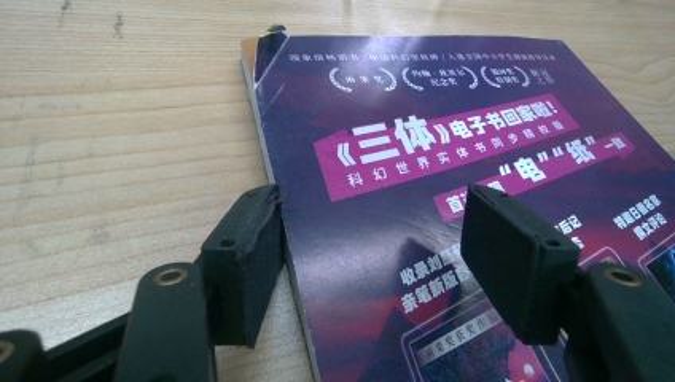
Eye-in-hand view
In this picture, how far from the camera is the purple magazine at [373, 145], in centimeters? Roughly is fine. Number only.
13

